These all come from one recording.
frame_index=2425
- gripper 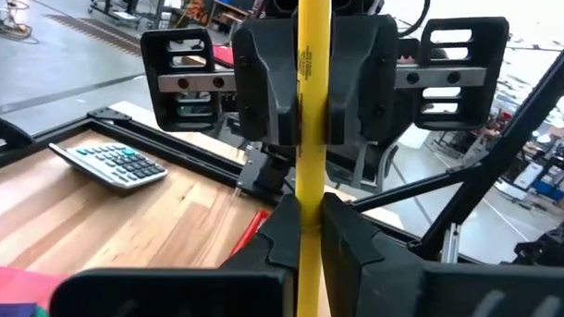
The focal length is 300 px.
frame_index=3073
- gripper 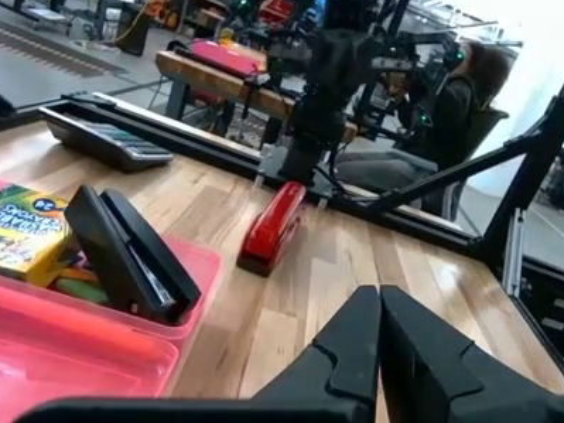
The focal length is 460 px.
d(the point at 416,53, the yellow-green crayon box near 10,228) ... 48.5 centimeters
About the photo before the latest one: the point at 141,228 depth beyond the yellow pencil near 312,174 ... 30.9 centimeters
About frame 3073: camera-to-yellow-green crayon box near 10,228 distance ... 38.5 centimeters
